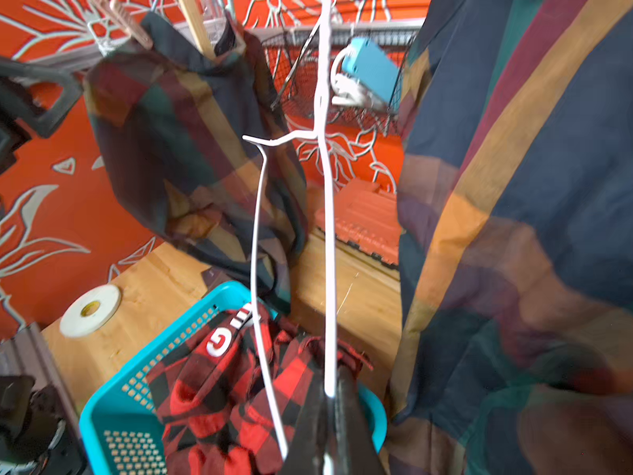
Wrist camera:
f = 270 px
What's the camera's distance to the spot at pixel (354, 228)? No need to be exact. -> Roughly 62 centimetres.
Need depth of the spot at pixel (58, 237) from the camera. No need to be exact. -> Roughly 65 centimetres.
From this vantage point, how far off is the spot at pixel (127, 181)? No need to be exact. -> Roughly 38 centimetres.
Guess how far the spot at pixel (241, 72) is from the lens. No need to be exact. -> Roughly 50 centimetres.
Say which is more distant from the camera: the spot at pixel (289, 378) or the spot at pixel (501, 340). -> The spot at pixel (289, 378).
